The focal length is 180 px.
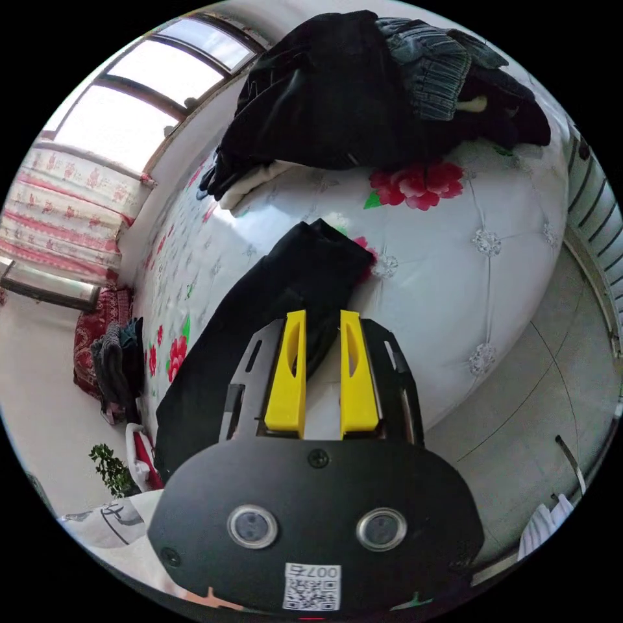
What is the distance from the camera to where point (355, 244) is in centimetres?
19.1

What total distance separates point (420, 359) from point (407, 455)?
134mm

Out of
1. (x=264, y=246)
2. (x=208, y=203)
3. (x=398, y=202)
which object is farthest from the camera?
(x=208, y=203)

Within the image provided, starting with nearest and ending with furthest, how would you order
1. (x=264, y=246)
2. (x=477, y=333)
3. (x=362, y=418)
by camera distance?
(x=362, y=418) < (x=477, y=333) < (x=264, y=246)

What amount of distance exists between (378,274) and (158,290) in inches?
39.12

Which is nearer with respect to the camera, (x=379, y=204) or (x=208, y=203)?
(x=379, y=204)

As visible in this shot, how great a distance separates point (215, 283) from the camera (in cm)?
36.1

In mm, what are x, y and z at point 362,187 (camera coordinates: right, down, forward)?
(68, -183, 212)

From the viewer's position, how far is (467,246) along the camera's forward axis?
0.449 feet

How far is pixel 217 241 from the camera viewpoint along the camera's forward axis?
404mm

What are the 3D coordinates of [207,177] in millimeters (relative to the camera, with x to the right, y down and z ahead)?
(-333, -444, 413)

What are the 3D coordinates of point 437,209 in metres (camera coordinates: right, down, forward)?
(0.138, -0.123, 0.155)

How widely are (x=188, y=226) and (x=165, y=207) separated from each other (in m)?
1.22

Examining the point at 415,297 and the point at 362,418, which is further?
the point at 415,297

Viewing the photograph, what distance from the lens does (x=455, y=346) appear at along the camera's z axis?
13.9 centimetres

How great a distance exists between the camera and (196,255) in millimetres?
472

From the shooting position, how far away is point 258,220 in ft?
1.06

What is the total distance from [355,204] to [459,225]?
13.5 cm

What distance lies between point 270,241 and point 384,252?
0.19 m

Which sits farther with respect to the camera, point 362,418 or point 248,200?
point 248,200

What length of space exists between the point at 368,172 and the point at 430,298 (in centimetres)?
20.4

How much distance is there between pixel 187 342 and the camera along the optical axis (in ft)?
1.32
